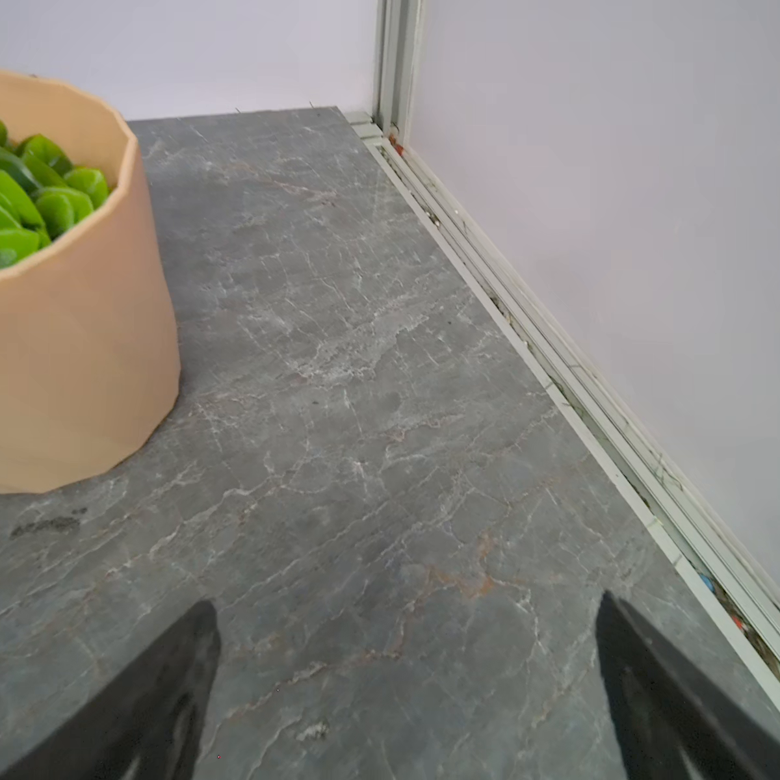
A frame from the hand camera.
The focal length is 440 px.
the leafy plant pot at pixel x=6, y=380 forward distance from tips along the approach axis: 6 cm
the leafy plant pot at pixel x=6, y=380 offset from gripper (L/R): Left 13 cm
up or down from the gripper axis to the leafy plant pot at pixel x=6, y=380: Up
